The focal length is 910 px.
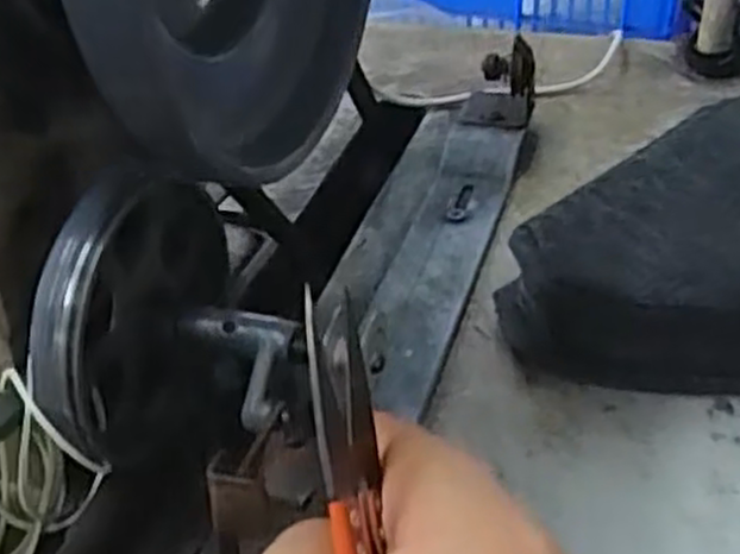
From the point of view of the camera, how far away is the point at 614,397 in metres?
0.285

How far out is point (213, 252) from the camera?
261 millimetres

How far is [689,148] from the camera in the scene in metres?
0.327

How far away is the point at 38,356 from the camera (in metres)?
0.234

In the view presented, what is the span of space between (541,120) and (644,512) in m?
0.225

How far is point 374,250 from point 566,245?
0.095 metres

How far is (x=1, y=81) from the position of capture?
0.751ft

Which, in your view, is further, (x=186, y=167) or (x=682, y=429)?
(x=682, y=429)

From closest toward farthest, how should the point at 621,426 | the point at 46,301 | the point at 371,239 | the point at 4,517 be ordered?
the point at 46,301 < the point at 4,517 < the point at 621,426 < the point at 371,239

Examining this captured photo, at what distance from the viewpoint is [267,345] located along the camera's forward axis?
8.97 inches

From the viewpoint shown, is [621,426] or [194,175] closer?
[194,175]

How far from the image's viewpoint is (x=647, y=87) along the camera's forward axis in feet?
1.506

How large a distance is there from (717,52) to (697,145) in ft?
0.521

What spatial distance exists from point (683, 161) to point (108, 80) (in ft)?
0.712

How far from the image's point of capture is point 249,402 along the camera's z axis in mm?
226

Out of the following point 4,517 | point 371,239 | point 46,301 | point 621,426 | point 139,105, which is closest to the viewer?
point 139,105

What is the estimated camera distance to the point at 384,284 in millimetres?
335

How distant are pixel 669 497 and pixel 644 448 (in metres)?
0.020

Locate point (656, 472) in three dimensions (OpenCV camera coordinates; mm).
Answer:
(82, 56, 261)

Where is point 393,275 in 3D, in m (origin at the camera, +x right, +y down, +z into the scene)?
(0.009, -0.001, 0.339)

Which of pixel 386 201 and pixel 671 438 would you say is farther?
pixel 386 201

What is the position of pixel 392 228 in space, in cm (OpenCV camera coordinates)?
(0.9, -1.9, 36.5)
